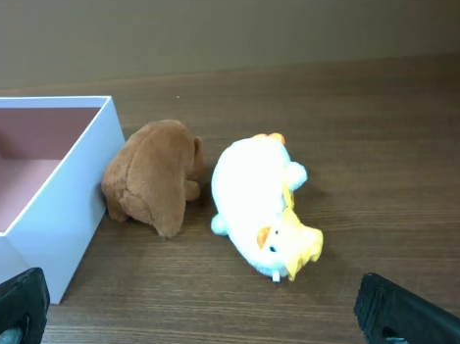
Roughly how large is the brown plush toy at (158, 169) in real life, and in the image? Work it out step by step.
Actual size ≈ 9.9 cm
Endpoints: (133, 217), (183, 124)
Apparent size = √((183 − 133)² + (217 − 124)²) = 106 px
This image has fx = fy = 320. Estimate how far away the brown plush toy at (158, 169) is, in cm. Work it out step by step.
Depth = focal length × actual size ÷ apparent size = 320 × 9.9 ÷ 106 = 29.9 cm
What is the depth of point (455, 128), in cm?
39.8
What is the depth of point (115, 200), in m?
0.293
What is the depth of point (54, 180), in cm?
25.1
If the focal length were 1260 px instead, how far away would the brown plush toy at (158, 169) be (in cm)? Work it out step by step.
Depth = focal length × actual size ÷ apparent size = 1260 × 9.9 ÷ 106 = 117.7 cm
